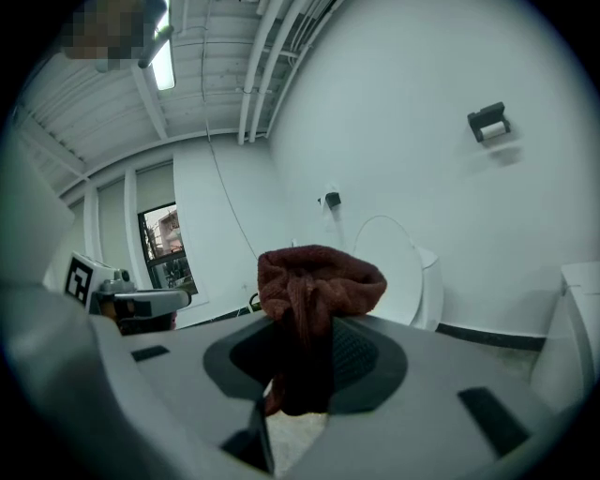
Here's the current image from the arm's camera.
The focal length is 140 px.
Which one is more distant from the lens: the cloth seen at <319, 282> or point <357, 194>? point <357, 194>
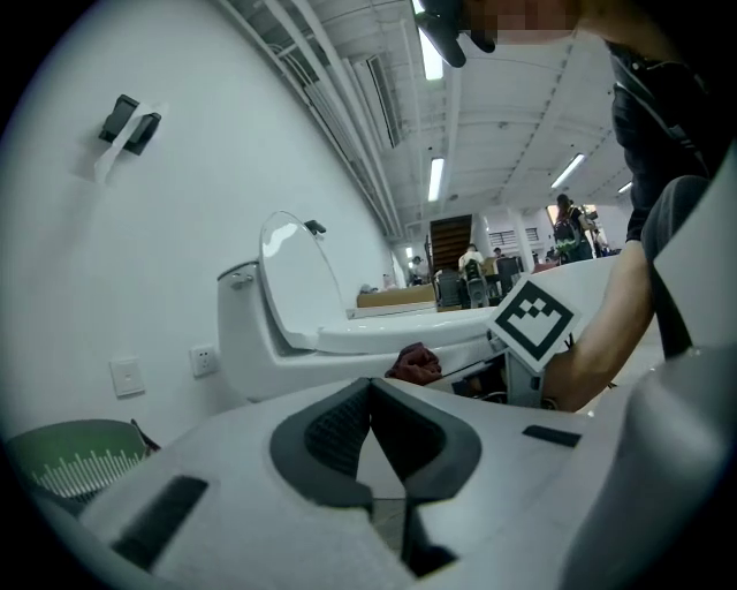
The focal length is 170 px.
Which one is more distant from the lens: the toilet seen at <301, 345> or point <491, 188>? point <491, 188>
